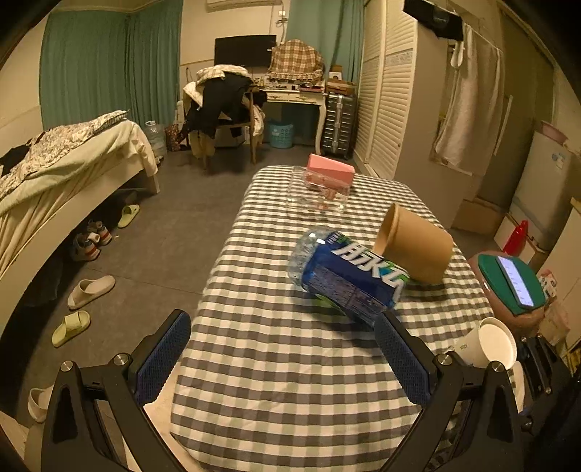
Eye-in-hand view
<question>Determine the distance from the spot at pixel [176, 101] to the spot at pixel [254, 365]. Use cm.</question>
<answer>Somewhere around 332.3 cm.</answer>
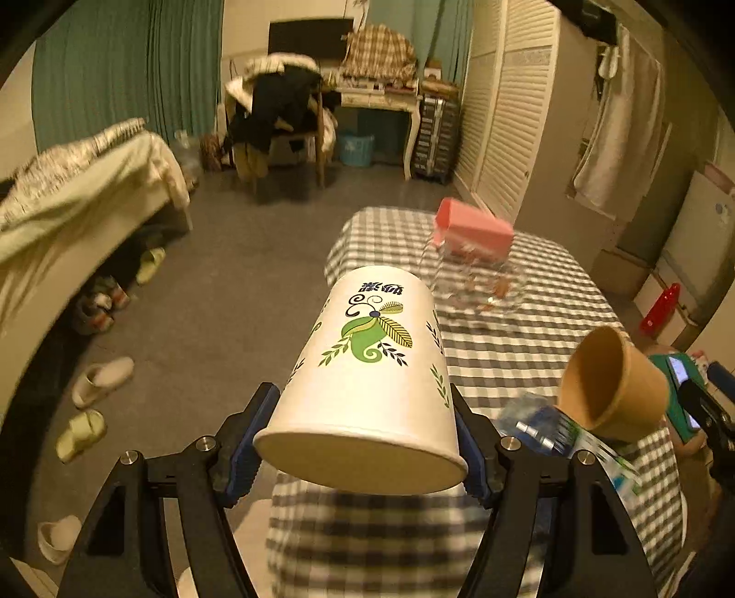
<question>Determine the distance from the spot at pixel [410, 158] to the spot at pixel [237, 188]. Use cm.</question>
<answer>Somewhere around 132.4 cm.</answer>
